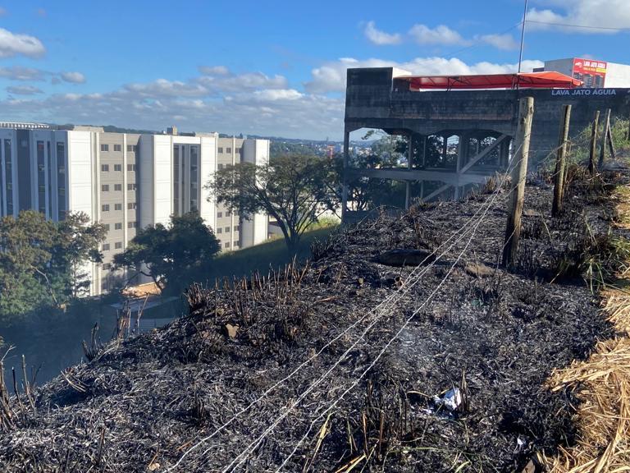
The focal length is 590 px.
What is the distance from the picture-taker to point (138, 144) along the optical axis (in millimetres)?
44545

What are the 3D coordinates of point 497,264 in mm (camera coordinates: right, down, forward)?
(1479, 223, 4779)

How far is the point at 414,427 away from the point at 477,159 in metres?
20.0

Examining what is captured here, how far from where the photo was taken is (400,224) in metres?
6.78

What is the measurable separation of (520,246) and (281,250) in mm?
26745

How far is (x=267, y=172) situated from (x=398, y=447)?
26.7 metres

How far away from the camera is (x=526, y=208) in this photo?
7.10 metres

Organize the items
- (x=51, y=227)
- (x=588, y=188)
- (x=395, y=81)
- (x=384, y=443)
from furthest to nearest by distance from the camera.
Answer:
(x=51, y=227) > (x=395, y=81) > (x=588, y=188) > (x=384, y=443)

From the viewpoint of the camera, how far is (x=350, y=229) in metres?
7.24

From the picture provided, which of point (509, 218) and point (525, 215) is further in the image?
point (525, 215)

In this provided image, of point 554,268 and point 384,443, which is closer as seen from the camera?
point 384,443

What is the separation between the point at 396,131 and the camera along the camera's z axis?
2488 cm

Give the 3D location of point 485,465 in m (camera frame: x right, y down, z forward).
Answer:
(0.73, 0.98, 2.53)

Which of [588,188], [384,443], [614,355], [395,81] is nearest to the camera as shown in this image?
[384,443]

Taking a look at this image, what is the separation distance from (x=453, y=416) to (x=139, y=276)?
3701 cm

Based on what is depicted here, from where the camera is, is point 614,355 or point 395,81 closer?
point 614,355

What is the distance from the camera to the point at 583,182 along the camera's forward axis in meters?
7.90

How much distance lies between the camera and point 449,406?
2.91 meters

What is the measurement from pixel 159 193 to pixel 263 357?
142ft

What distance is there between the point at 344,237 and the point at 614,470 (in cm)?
454

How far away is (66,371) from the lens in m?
3.65

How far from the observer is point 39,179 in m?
42.8

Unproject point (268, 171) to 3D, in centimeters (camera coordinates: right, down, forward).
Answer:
(-226, -318, 2878)
